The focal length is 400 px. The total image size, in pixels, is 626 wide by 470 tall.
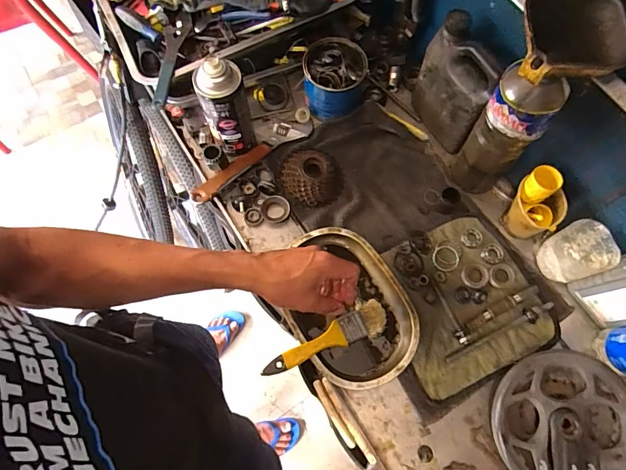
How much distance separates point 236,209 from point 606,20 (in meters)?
0.501

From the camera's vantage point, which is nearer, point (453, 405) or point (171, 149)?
point (453, 405)

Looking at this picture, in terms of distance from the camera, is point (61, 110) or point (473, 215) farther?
point (61, 110)

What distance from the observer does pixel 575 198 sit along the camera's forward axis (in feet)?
1.859

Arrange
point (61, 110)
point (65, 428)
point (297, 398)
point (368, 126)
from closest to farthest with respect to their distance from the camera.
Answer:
1. point (65, 428)
2. point (368, 126)
3. point (297, 398)
4. point (61, 110)

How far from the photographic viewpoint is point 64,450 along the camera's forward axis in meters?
0.247

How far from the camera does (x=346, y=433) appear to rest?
79.7 cm

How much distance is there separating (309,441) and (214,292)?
0.561 metres

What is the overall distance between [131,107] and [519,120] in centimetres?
86.2

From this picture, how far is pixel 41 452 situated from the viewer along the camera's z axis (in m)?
0.233

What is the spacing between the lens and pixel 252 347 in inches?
53.99

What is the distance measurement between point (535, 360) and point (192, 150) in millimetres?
587

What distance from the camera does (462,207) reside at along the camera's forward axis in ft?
2.062

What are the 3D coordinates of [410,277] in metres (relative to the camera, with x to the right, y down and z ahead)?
(0.144, 0.063, 0.591)

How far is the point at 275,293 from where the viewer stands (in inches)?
17.75

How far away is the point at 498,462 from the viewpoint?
52.4 centimetres

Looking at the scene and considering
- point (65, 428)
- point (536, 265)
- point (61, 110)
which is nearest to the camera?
point (65, 428)

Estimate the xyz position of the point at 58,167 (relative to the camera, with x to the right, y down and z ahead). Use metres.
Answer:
(-1.061, -0.284, 1.712)

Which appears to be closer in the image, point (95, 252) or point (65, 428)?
point (65, 428)

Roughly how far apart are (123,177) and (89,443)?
110.5cm

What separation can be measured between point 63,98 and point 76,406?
184.5 centimetres

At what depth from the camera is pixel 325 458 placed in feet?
4.145

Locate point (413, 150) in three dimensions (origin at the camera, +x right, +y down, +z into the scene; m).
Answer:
(0.169, -0.142, 0.663)
